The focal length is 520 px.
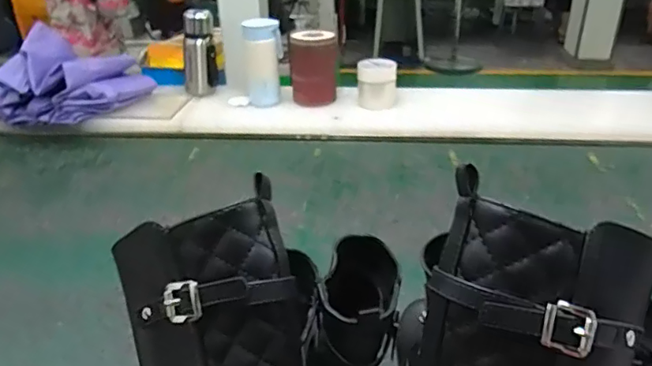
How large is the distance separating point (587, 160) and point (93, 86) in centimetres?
102.7

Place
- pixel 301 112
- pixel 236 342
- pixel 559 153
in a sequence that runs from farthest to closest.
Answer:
pixel 301 112
pixel 559 153
pixel 236 342

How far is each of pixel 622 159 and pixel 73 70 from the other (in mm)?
1133

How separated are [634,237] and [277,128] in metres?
0.972

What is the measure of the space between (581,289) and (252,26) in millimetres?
1025

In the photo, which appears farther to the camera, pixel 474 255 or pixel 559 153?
pixel 559 153

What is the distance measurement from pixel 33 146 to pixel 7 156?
0.054 m

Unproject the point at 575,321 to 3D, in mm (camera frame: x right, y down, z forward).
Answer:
(100, 56, 211)

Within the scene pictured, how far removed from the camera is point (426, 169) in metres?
1.031

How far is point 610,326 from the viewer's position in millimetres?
216

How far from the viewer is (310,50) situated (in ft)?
3.764

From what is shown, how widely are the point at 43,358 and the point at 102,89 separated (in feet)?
2.237

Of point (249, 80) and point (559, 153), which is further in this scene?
point (249, 80)

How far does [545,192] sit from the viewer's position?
92.5cm

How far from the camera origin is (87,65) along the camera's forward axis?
1126 mm

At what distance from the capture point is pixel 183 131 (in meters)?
1.146

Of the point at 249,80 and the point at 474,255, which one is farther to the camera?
the point at 249,80

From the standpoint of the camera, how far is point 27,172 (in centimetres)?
104.4

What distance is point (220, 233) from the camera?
9.98 inches

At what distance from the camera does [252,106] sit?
121.7 cm

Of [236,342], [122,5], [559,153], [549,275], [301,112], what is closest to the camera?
[549,275]

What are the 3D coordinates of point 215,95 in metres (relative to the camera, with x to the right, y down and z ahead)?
(-0.266, -0.211, 1.268)

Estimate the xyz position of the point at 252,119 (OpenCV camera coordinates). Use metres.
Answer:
(-0.166, -0.143, 1.180)
